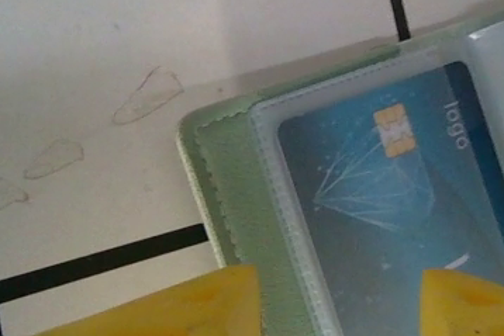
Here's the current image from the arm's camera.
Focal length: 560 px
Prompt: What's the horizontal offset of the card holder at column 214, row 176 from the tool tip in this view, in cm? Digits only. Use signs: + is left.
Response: 2.5

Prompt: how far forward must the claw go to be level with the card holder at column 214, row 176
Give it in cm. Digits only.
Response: 2.5

